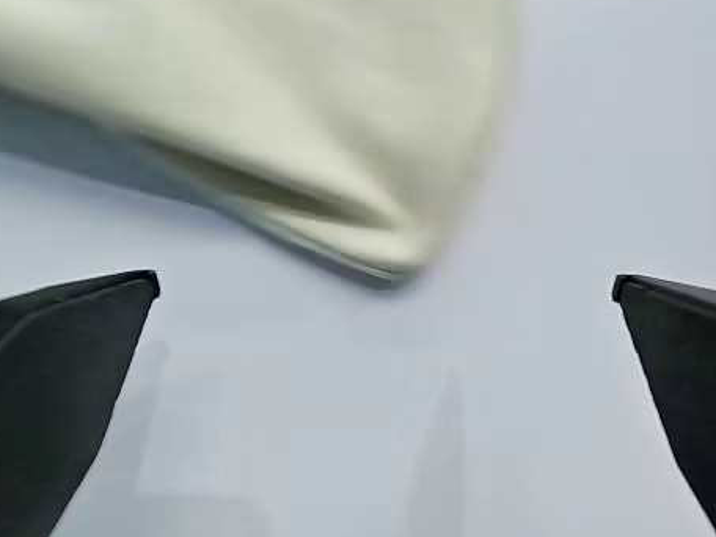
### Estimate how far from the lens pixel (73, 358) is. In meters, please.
0.08

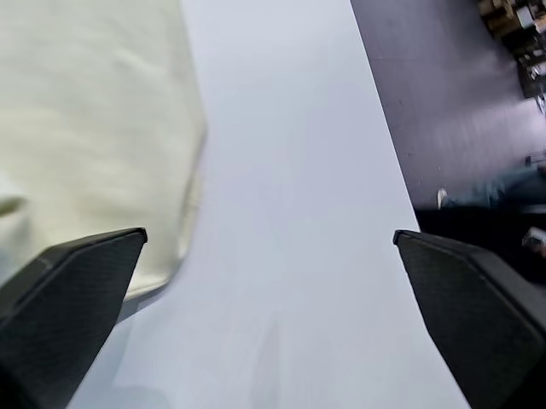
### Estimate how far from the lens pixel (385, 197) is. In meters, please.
0.29

